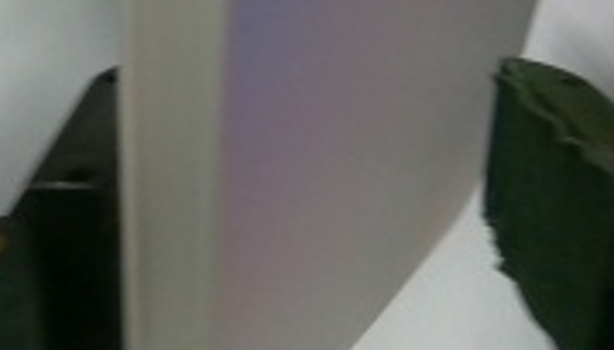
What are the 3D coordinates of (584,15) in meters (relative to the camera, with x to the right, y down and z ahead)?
(0.130, -0.076, 0.351)

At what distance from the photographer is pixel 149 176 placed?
72 mm

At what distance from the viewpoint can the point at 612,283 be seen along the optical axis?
81 millimetres

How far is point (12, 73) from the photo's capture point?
24.6 centimetres

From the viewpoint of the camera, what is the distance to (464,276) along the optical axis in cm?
24.7

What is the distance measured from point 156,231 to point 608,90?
28.8cm

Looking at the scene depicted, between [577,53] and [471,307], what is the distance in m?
0.149

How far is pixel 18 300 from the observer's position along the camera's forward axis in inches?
2.48

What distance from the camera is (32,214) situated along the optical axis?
0.244ft

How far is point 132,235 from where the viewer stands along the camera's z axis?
0.076 meters

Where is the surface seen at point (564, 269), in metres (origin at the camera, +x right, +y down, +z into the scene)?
(0.029, 0.010, 0.088)

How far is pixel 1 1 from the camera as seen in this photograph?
0.865 ft

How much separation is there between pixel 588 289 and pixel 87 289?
53 millimetres

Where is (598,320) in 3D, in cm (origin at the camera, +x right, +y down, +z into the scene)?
(3.1, 1.5, 8.3)

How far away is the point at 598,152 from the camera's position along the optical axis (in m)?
0.083
